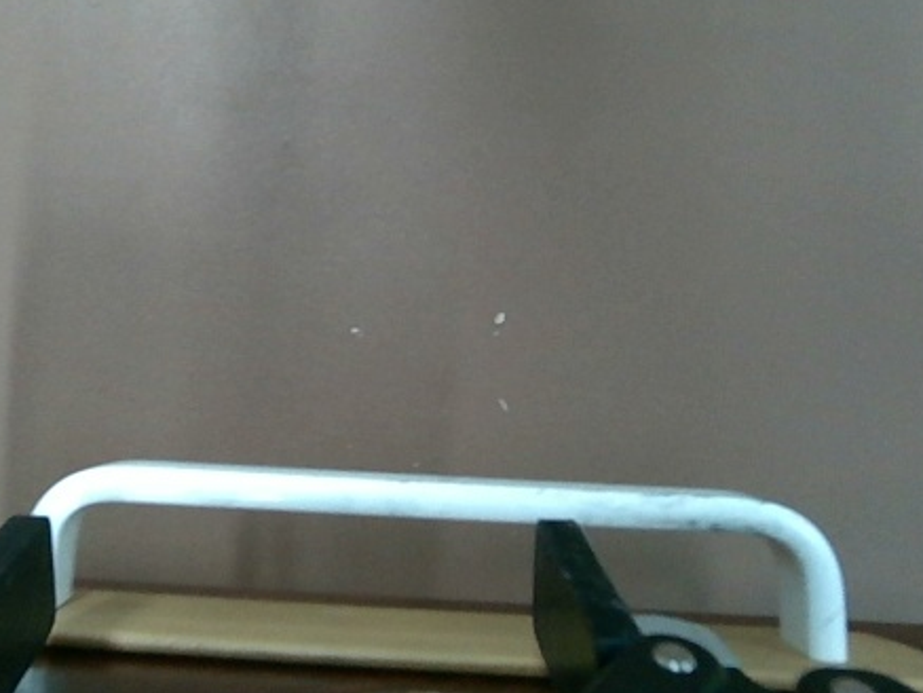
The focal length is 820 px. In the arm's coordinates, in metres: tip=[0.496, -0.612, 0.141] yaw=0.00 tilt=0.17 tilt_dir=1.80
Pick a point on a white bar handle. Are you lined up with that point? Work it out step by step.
White bar handle: at (814, 626)
Going straight down, the gripper lands at: (335, 447)
Gap right in the image ≈ 0.111 m
Gap up in the image ≈ -0.021 m
Image right, in the arm's axes = (cos(yaw), sin(yaw)) = (cos(0.00), sin(0.00)) = (1.000, 0.000)
Image up, in the arm's axes = (-sin(yaw), cos(yaw)) = (0.000, 1.000)
Move = gap right × image right + gap up × image up = 0.111 × (1.000, 0.000) + (-0.021) × (0.000, 1.000) = (0.111, -0.021) m
New position = tip + move = (0.496, -0.612) + (0.111, -0.021) = (0.607, -0.633) m
Length of the move = √(0.111² + (-0.021)²) = 0.113 m
Lined up (within 0.02 m)? 0.113 ≥ 0.02, so no
